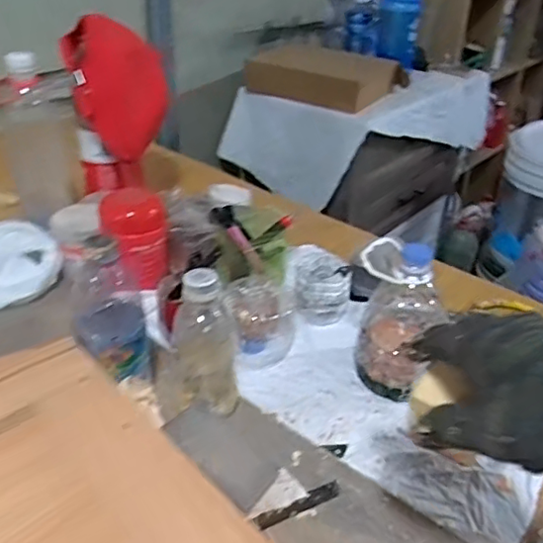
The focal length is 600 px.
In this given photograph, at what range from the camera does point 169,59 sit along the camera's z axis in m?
1.453

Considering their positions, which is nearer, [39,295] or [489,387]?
[489,387]

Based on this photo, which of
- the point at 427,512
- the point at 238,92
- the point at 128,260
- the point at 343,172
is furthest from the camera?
the point at 238,92

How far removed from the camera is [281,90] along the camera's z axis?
149.2cm

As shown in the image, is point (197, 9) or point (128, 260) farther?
point (197, 9)

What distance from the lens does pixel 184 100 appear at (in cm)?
159.8

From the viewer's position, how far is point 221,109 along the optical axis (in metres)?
1.588

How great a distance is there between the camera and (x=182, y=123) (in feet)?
5.300

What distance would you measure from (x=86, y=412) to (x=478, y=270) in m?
1.658

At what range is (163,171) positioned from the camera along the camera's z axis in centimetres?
112.4

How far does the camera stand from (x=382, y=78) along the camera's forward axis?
1524 mm

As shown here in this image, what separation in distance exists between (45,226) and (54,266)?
6.7 cm

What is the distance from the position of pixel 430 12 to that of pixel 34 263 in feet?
5.054

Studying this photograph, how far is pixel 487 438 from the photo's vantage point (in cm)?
32.1

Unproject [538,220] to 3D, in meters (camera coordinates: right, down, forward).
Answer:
(0.750, -0.145, 1.658)

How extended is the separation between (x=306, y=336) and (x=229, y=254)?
154 mm

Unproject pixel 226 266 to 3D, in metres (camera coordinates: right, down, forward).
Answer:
(-0.061, -0.007, 0.811)

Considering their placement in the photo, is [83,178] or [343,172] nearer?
[83,178]

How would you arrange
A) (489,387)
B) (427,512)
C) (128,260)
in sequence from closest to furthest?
(489,387) < (427,512) < (128,260)

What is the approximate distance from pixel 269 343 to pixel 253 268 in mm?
115

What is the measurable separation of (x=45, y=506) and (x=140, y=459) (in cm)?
5.6

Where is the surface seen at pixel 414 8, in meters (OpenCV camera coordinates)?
(0.365, -0.670, 1.504)

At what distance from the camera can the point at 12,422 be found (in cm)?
38.6
